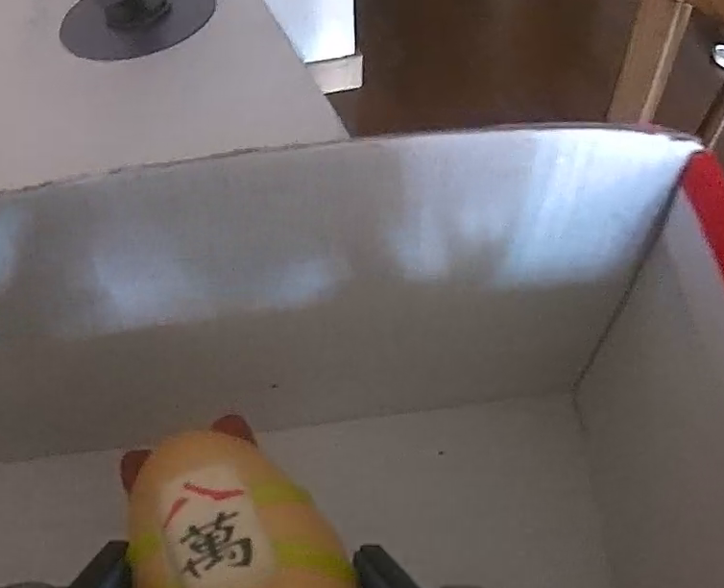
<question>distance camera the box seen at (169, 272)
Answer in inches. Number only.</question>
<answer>5.8</answer>
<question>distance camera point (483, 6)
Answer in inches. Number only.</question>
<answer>66.0</answer>
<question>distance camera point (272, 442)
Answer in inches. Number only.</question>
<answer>8.3</answer>
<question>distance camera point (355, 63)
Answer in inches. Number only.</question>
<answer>56.0</answer>
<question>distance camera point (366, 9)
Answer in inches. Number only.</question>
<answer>64.6</answer>
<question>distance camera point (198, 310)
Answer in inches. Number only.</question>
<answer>6.3</answer>
